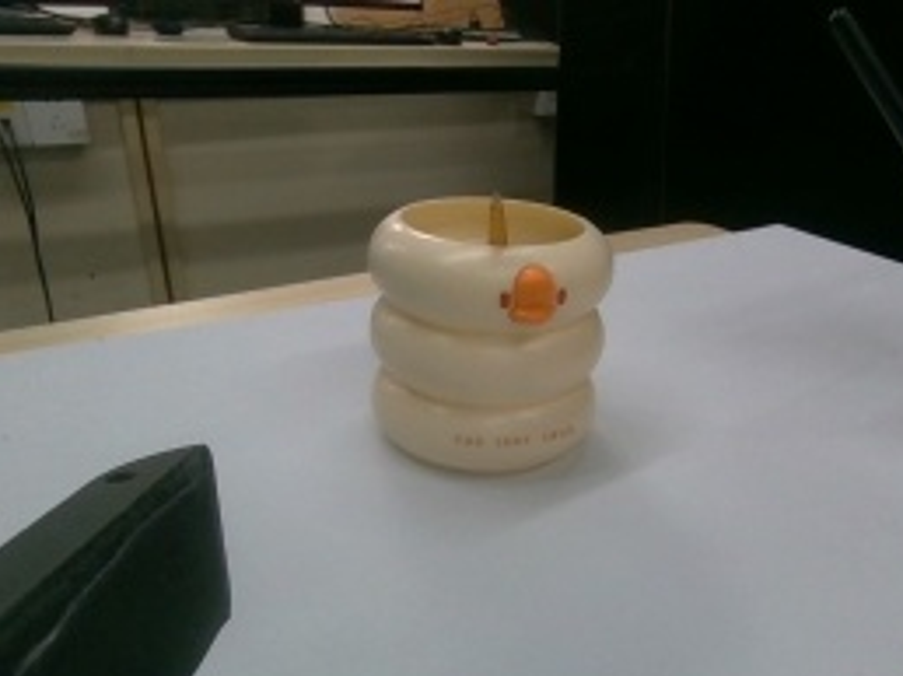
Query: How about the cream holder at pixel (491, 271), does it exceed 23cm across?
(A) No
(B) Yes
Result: (A)
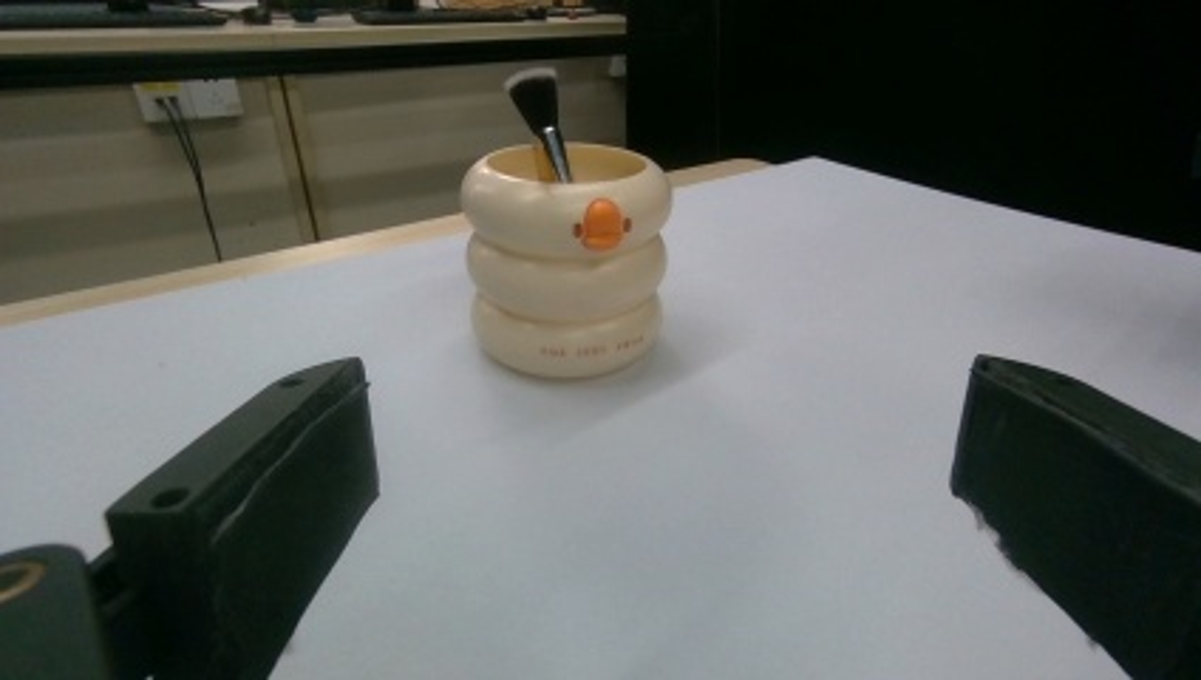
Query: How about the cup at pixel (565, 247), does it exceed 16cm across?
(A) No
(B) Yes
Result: (A)
